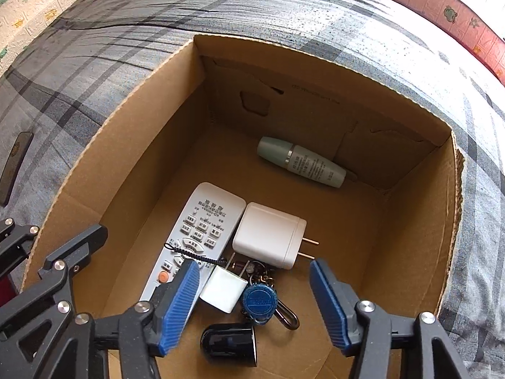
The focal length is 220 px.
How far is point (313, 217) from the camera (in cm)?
19.9
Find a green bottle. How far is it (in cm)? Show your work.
Position in the image: (301, 165)
Edges: (259, 142), (343, 180)
Size in the image = √((343 − 259)² + (180 − 142)²) = 92 px
Real size ≈ 8.6 cm
Distance = focal length × real size / size in the image = 220 × 8.6 / 92 = 20.6 cm
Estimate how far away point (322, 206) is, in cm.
20.2
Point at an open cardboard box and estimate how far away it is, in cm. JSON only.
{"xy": [133, 127], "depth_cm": 13.0}
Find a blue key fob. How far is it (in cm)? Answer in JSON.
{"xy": [259, 299], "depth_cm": 15.7}
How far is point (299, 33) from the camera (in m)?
0.299
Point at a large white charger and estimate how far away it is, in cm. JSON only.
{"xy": [268, 234], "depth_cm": 16.9}
